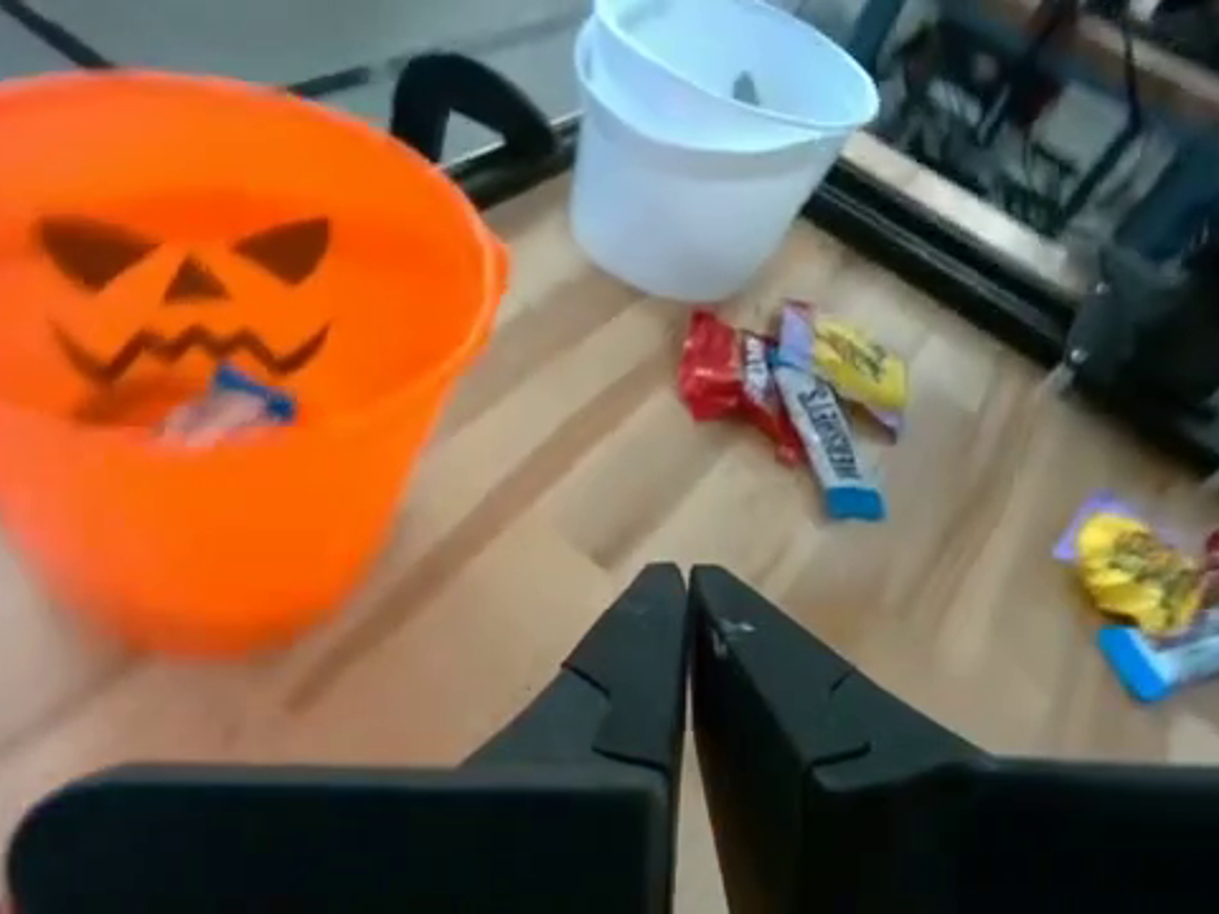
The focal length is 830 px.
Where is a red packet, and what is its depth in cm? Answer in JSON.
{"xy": [727, 356], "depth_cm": 40.0}
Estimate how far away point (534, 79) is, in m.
2.550
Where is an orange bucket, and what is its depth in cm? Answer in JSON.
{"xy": [90, 232], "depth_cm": 24.7}
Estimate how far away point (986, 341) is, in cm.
51.4
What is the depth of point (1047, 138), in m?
2.910
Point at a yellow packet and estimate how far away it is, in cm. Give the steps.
Pixel: (824, 346)
Edges: (784, 323), (904, 398)
Span in pixels = sqrt((904 - 784)^2 + (398 - 323)^2) = 142 px
True span ≈ 7.6 cm
Depth = focal length * true span / span in pixels = 830 * 7.6 / 142 = 44.4 cm
